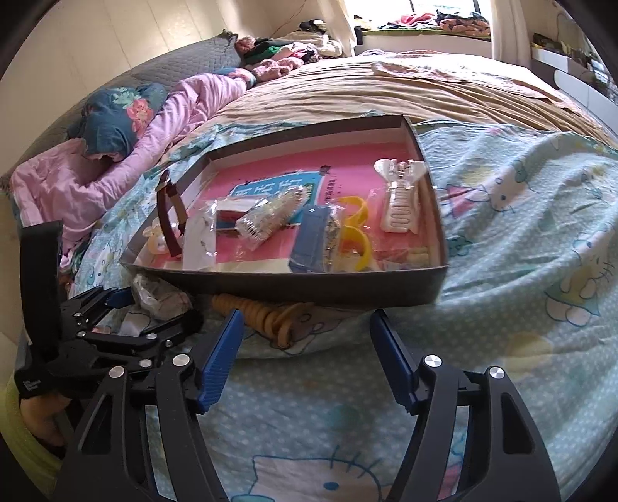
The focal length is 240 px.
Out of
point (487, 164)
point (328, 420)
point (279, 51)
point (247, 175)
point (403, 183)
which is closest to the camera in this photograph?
point (328, 420)

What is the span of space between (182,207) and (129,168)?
508mm

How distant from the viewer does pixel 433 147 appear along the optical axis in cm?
22.8

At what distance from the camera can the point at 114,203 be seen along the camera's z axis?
0.482 m

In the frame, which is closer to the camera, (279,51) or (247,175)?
(247,175)

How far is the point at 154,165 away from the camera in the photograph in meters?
0.644

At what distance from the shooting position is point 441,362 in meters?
0.070

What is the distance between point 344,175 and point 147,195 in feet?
1.473

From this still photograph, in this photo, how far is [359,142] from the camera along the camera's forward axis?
0.272m

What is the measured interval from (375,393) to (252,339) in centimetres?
8.4

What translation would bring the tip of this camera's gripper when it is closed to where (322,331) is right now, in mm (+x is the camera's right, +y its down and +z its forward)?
(8, 9, 7)

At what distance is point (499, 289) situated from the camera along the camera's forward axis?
4.44 inches

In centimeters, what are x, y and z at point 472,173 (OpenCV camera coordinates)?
(16.4, -8.0, 18.3)

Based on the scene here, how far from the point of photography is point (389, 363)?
0.286 feet

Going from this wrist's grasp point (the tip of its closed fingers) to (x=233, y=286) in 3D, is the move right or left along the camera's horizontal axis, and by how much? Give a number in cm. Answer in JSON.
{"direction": "left", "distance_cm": 5.0}

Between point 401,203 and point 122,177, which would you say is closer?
point 401,203

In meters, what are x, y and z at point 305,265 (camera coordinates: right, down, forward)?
(-0.001, 0.006, 0.127)

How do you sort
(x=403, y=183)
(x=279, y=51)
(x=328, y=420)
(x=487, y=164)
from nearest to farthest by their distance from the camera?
1. (x=328, y=420)
2. (x=403, y=183)
3. (x=487, y=164)
4. (x=279, y=51)

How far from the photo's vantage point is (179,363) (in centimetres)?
7.0

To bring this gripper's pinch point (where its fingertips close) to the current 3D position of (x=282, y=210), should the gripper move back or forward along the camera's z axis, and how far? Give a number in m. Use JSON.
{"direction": "forward", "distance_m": 0.065}

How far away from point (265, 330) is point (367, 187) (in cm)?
15.6

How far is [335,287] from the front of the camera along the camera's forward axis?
5.04 inches

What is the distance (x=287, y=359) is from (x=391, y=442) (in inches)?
3.09

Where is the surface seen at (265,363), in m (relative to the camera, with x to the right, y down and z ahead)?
(-0.026, 0.068, 0.135)

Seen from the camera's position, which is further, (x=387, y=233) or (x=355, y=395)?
(x=387, y=233)

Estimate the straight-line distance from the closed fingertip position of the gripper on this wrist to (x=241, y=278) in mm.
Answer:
48

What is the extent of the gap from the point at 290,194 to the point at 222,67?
201.2 cm
